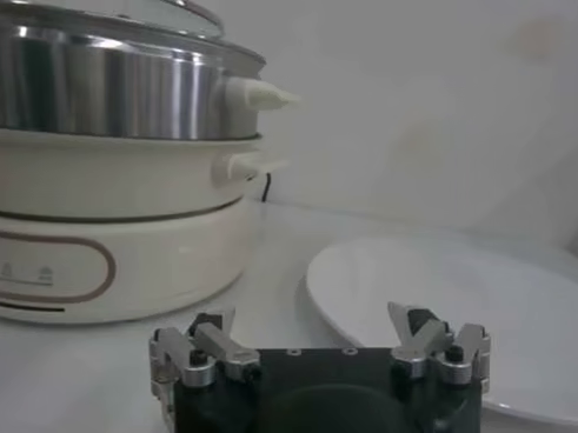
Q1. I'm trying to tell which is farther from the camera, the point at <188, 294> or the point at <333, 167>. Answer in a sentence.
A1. As for the point at <188, 294> and the point at <333, 167>, the farther away is the point at <333, 167>.

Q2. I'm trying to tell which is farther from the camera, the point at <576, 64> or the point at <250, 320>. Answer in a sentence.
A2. As for the point at <576, 64> and the point at <250, 320>, the farther away is the point at <576, 64>.

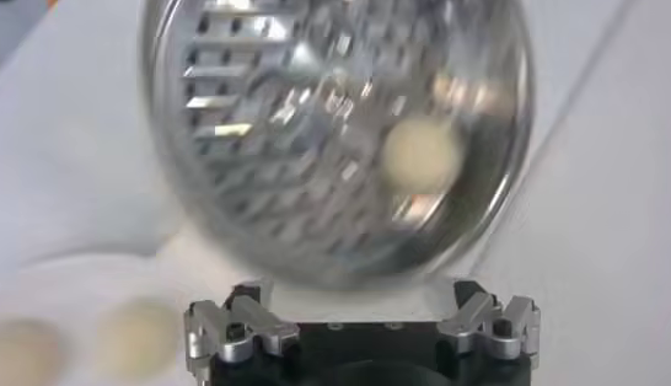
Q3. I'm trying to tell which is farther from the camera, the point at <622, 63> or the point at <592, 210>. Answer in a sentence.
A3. As for the point at <622, 63> and the point at <592, 210>, the farther away is the point at <622, 63>.

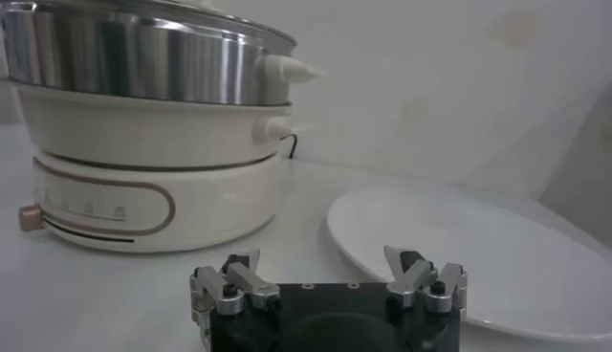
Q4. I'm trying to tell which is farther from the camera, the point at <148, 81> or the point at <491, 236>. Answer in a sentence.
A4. As for the point at <148, 81> and the point at <491, 236>, the farther away is the point at <491, 236>.

